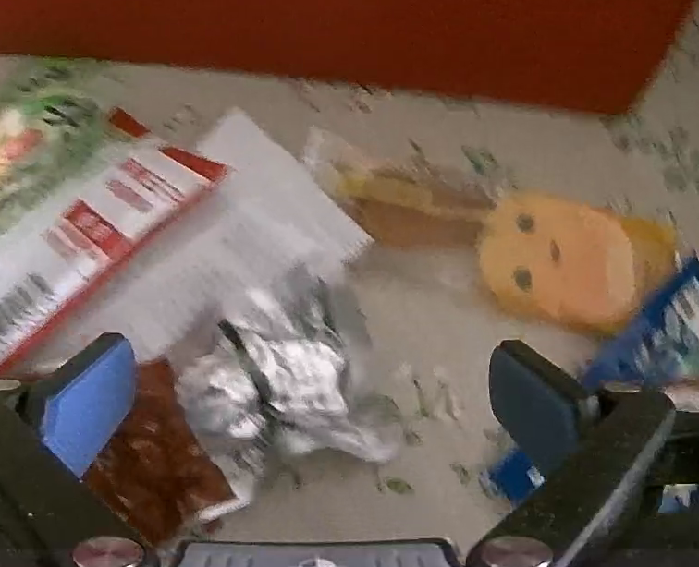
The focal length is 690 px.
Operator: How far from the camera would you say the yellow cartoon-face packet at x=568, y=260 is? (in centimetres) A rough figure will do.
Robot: 20cm.
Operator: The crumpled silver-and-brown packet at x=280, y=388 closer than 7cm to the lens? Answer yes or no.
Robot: No.
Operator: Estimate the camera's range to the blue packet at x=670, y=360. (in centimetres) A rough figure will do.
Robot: 19cm.
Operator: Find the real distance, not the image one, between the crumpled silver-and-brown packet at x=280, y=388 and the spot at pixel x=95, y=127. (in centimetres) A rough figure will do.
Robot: 11cm.
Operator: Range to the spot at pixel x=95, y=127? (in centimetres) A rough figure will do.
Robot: 21cm.
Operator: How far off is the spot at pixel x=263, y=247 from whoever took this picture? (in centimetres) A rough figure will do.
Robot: 20cm.
